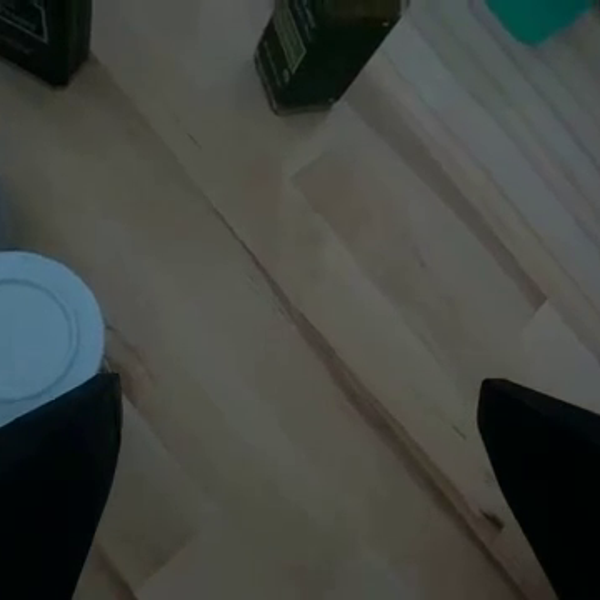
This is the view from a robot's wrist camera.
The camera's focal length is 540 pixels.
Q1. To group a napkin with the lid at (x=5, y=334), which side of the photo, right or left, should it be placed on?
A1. left

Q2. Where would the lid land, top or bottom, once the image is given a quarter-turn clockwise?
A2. top

